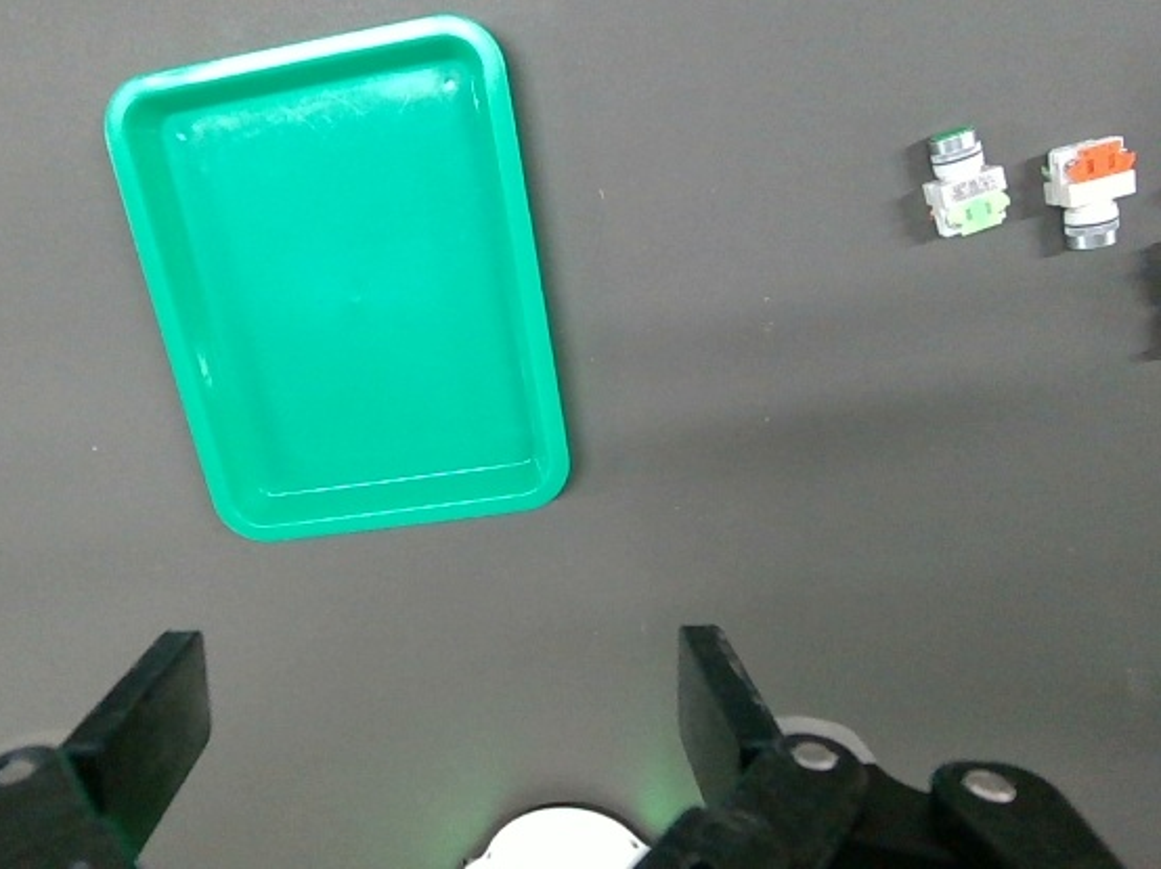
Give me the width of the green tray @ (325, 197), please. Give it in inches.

10.3 inches

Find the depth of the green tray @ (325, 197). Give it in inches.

21.8 inches

